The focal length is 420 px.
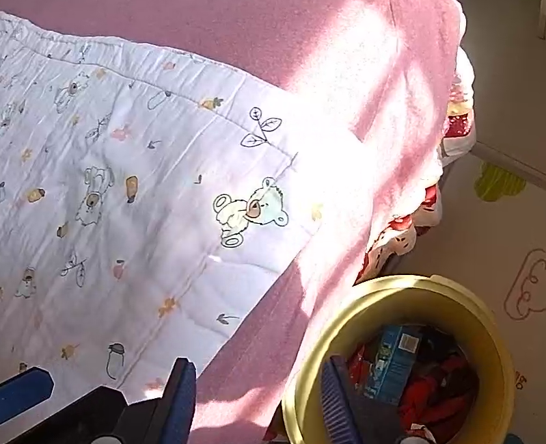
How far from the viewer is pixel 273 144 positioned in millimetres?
310

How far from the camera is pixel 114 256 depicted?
0.31 m

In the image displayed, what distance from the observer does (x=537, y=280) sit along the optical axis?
0.66 metres

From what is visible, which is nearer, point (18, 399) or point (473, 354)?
point (18, 399)

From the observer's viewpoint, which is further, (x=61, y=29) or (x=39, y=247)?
(x=61, y=29)

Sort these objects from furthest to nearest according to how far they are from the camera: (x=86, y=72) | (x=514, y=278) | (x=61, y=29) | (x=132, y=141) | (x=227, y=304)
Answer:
(x=514, y=278) → (x=61, y=29) → (x=86, y=72) → (x=132, y=141) → (x=227, y=304)

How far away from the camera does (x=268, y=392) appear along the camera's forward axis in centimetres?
39.4

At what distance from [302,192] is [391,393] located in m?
0.43

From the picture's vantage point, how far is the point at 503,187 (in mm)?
745

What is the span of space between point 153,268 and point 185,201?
5.5 cm

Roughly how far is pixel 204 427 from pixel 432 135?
0.36 metres

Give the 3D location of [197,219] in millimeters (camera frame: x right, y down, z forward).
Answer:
(-54, -2, 299)

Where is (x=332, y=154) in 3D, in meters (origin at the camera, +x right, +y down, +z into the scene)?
(0.044, -0.051, 0.308)

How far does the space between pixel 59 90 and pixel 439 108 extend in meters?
0.44

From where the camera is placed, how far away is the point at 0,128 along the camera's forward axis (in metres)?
0.51

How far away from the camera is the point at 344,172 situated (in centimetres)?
31.0

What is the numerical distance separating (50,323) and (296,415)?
31.5cm

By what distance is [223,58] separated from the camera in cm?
35.8

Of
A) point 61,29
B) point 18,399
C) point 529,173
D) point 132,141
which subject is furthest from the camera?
point 529,173

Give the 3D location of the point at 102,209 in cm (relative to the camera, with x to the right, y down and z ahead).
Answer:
(-14.3, -1.3, 33.5)

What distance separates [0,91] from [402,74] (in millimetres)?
598

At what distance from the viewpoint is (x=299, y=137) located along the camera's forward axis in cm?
30.9

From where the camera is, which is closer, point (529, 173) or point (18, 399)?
point (18, 399)
